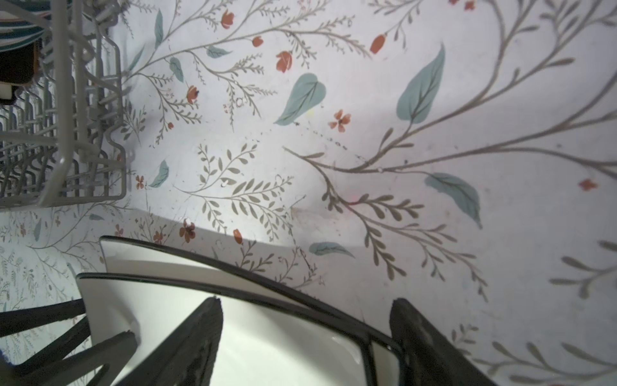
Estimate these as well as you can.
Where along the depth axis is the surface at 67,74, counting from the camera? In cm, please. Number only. 11.5
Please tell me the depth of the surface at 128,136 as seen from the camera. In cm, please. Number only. 19.2
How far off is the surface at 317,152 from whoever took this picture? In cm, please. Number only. 11.9
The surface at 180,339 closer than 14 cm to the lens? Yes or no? Yes
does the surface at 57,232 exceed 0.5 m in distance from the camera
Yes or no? No
